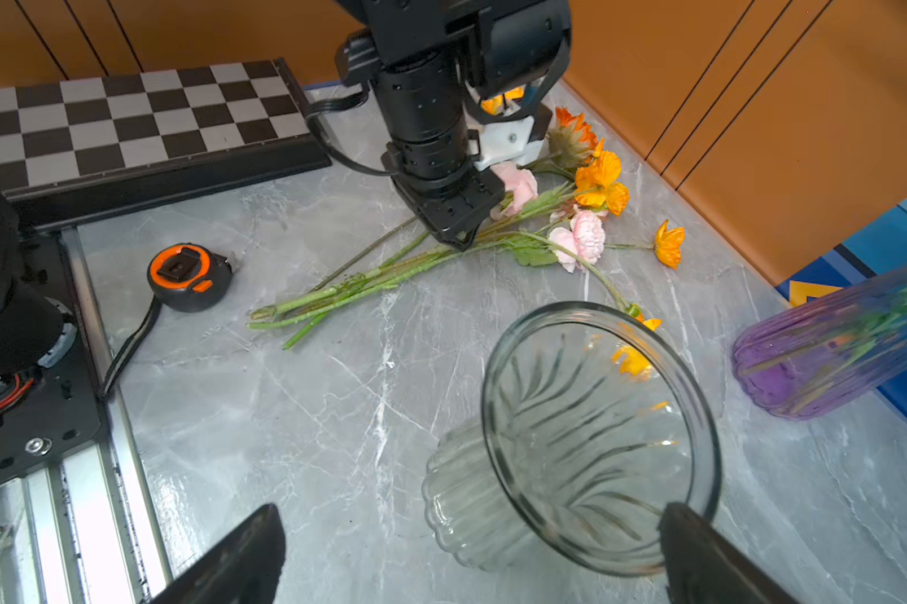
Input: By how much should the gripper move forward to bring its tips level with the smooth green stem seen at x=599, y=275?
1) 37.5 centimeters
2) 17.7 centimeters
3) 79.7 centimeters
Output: 1
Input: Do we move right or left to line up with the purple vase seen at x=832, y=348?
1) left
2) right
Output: 2
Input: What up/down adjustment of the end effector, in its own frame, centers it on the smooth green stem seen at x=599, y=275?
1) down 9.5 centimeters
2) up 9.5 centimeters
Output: 1
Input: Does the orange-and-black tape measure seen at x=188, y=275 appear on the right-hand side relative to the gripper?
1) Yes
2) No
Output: 2
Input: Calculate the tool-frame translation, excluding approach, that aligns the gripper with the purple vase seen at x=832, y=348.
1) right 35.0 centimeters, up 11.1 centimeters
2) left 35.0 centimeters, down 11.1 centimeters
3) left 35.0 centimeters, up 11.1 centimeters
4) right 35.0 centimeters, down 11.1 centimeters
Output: 4
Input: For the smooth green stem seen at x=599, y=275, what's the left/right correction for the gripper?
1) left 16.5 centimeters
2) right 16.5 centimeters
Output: 2
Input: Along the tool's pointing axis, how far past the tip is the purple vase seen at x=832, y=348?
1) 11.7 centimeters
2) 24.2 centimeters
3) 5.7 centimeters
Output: 2
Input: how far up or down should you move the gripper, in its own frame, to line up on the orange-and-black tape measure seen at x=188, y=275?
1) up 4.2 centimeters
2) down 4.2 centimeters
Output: 2
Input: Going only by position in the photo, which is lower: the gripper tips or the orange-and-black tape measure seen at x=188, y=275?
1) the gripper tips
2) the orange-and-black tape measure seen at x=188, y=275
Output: 1
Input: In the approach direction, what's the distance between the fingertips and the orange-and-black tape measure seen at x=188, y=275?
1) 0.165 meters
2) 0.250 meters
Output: 2
